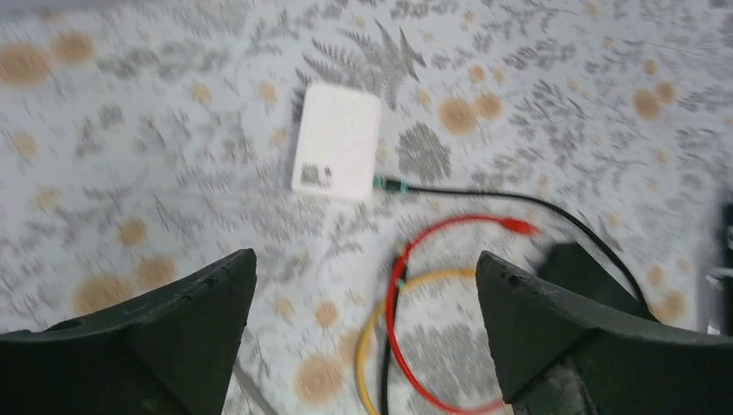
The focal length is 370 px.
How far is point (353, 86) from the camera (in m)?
0.368
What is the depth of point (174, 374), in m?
0.088
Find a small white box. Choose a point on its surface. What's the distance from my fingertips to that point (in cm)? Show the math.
Where the fingertips would meet: pixel (362, 258), depth ≈ 14.9 cm
Small white box: pixel (340, 123), depth ≈ 33.4 cm
Forward = object depth - fingertip depth = 33.4 - 14.9 = 18.5 cm
Right of the fingertips ≈ -2.3 cm
Down from the fingertips ≈ -9.8 cm
Total distance = sqrt(forward^2 + right^2 + down^2) = sqrt(18.5^2 + (-2.3)^2 + (-9.8)^2) = 21.1 cm
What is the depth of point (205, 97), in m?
0.331
